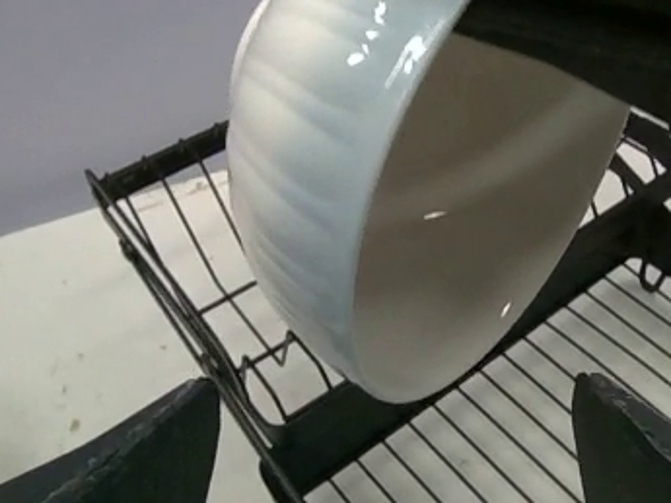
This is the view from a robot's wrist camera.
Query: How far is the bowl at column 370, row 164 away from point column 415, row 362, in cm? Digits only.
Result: 7.9
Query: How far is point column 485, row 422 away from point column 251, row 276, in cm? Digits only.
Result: 20.2
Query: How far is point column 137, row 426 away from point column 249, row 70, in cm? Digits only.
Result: 6.5
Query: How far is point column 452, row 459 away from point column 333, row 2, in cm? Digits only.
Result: 33.7
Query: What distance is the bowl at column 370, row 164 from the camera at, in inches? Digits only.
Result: 4.8
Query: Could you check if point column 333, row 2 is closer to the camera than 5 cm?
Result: No.
